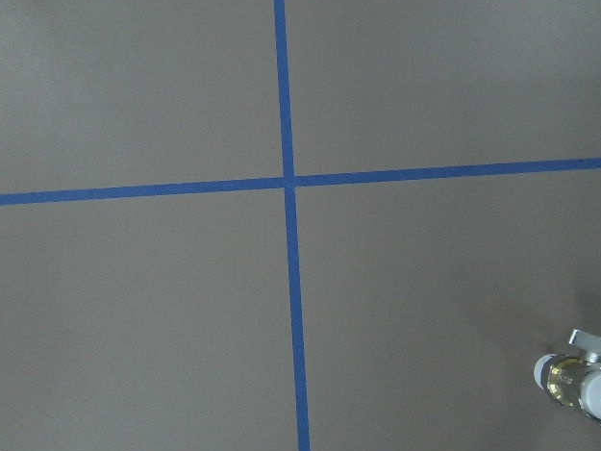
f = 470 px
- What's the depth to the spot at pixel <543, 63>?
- 42.6 cm
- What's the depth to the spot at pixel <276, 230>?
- 42.9 cm
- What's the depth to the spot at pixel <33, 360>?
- 43.7 cm
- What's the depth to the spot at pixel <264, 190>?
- 43.3 cm
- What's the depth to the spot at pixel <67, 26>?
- 46.6 cm
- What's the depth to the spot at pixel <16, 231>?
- 44.9 cm
